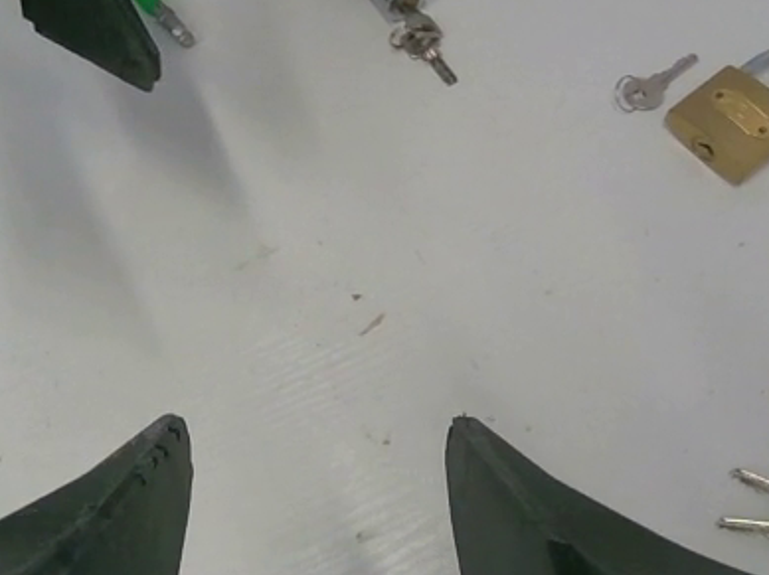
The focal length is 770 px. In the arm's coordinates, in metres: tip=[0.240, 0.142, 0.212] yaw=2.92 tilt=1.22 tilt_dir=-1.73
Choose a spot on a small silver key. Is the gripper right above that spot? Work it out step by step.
Small silver key: at (633, 91)
Spot straight below the gripper: (391, 533)
Error right in the picture ~ 0.126 m
Error up in the picture ~ 0.214 m
Picture right, in the arm's axes = (cos(yaw), sin(yaw)) = (cos(2.92), sin(2.92)) = (-0.976, 0.220)
Picture up, in the arm's axes = (-sin(yaw), cos(yaw)) = (-0.220, -0.976)
Move = error right * picture right + error up * picture up = 0.126 * (-0.976, 0.220) + 0.214 * (-0.220, -0.976) = (-0.170, -0.181) m
New position = tip + move = (0.240, 0.142) + (-0.170, -0.181) = (0.070, -0.039) m
Length of the move = sqrt((-0.170)**2 + (-0.181)**2) = 0.248 m
Lined up (within 0.02 m)? 0.248 >= 0.02, so no
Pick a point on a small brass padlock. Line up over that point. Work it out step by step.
Small brass padlock: at (734, 121)
Spot straight below the gripper: (391, 533)
Error right in the picture ~ 0.165 m
Error up in the picture ~ 0.183 m
Picture right, in the arm's axes = (cos(yaw), sin(yaw)) = (cos(2.92), sin(2.92)) = (-0.976, 0.220)
Picture up, in the arm's axes = (-sin(yaw), cos(yaw)) = (-0.220, -0.976)
Move = error right * picture right + error up * picture up = 0.165 * (-0.976, 0.220) + 0.183 * (-0.220, -0.976) = (-0.201, -0.142) m
New position = tip + move = (0.240, 0.142) + (-0.201, -0.142) = (0.039, 0.000) m
Length of the move = sqrt((-0.201)**2 + (-0.142)**2) = 0.246 m
Already lined up (within 0.02 m)? 0.246 >= 0.02, so no
